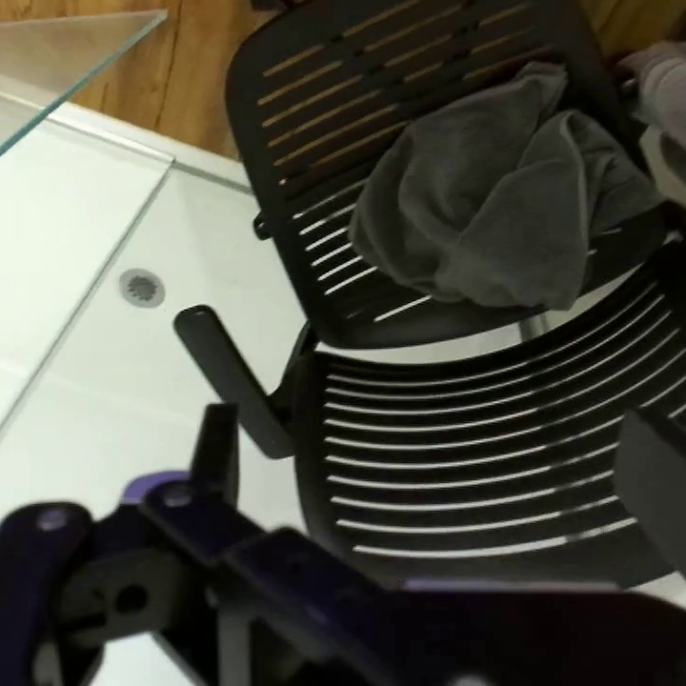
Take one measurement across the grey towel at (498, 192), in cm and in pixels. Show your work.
True span ≈ 27.8 cm
Opposite edges: (415, 122), (585, 266)
Span in the image = √((585 − 415)² + (266 − 122)²) = 223 px
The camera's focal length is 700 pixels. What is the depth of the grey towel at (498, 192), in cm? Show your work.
Depth = focal length × true span / span in the image = 700 × 27.8 / 223 = 87.3 cm
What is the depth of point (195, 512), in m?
0.111
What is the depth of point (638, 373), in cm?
77.1
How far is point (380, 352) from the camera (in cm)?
107.1
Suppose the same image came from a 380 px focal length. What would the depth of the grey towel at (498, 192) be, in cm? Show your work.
Depth = focal length × true span / span in the image = 380 × 27.8 / 223 = 47.4 cm
